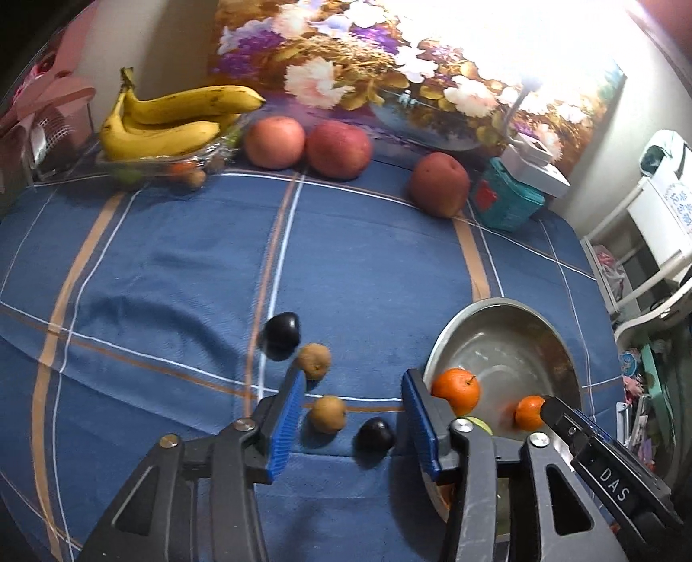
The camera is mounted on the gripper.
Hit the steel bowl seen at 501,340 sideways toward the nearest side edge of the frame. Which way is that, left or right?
right
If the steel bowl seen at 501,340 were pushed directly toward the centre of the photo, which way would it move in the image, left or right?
left
